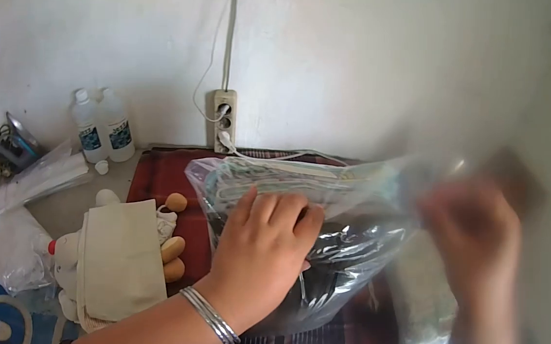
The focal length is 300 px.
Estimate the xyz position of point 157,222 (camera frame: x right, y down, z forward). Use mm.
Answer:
(-252, 102, 597)

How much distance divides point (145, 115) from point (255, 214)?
2.263ft

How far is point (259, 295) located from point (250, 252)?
0.039m

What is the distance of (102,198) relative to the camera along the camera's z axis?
24.89 inches

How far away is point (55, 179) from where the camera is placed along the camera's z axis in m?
0.682

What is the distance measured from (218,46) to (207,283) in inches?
24.24

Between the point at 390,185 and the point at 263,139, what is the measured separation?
596 mm

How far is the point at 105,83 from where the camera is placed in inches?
27.93

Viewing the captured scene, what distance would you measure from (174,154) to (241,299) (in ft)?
2.186

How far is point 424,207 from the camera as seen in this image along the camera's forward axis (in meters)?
0.197

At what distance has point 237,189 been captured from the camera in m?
0.327

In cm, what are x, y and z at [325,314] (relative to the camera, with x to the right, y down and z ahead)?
(7.9, 21.5, 41.8)

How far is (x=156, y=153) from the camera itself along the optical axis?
83.6cm

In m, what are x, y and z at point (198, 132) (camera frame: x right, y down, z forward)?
(-0.229, -0.124, 0.882)

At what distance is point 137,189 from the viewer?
0.714 m

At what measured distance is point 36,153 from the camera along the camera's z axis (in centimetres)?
74.7

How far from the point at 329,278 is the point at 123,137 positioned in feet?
2.247

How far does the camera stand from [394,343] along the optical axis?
1.720 feet
